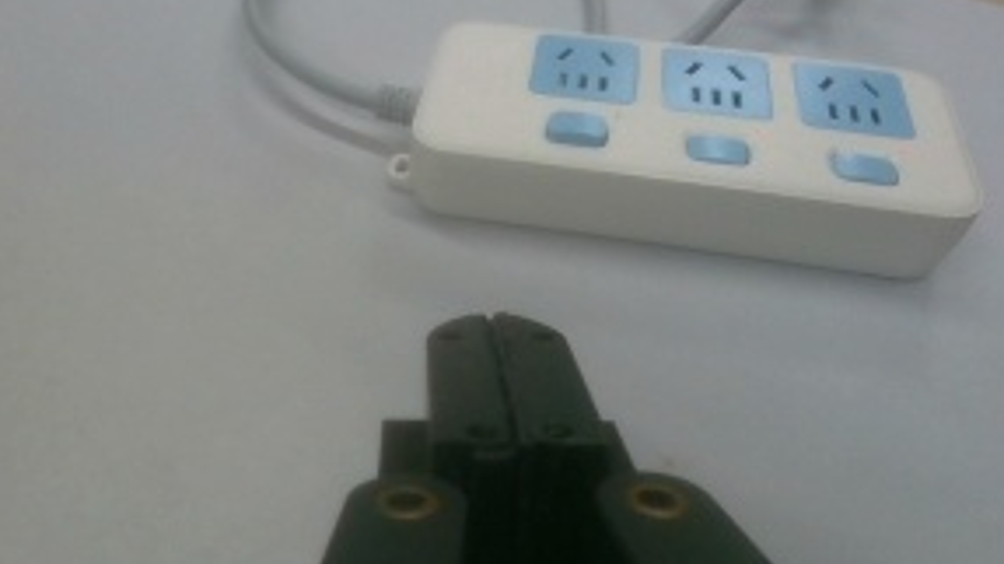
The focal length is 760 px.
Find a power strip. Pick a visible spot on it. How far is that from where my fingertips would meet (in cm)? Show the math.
Where the fingertips would meet: at (482, 369), depth ≈ 11.2 cm
Power strip: at (781, 159), depth ≈ 22.3 cm
Forward = object depth − fingertip depth = 22.3 − 11.2 = 11.1 cm
Right of the fingertips ≈ 9.7 cm
Down from the fingertips ≈ -5.5 cm
Distance = √(forward² + right² + down²) = √(11.1² + 9.7² + (-5.5)²) = 15.7 cm
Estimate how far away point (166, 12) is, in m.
0.32
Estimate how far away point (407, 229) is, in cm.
24.7
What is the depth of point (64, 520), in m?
0.19
